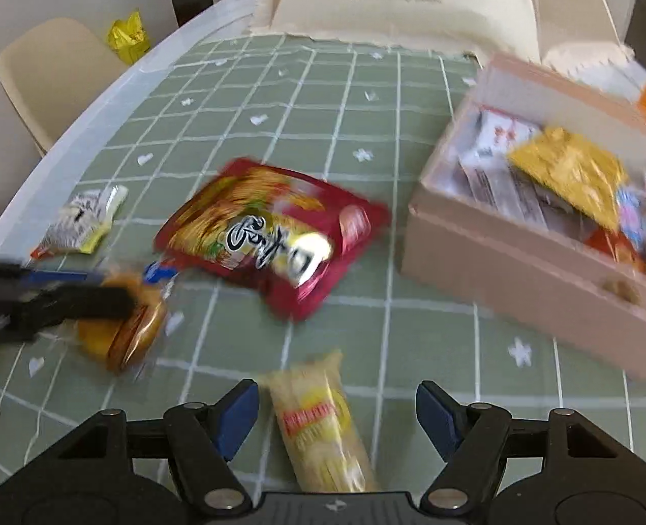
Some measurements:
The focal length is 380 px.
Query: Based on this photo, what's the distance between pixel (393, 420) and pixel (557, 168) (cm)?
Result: 18.6 centimetres
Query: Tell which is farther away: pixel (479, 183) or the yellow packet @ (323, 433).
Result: pixel (479, 183)
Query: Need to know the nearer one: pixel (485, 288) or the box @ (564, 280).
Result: the box @ (564, 280)
